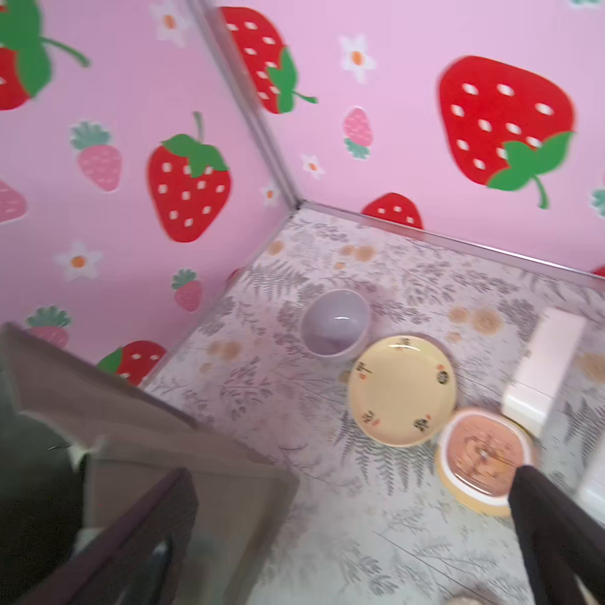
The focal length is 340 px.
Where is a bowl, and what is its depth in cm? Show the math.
Position in the image: (337, 318)
Opposite edges: (302, 316), (367, 332)
Apparent size = sqrt((367 - 302)^2 + (332 - 316)^2) = 67 px
Physical size: about 10.7 cm
Depth = focal length * physical size / apparent size = 340 * 10.7 / 67 = 54.3 cm
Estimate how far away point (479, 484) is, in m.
0.372
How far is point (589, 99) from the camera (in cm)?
37.2
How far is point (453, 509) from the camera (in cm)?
39.2
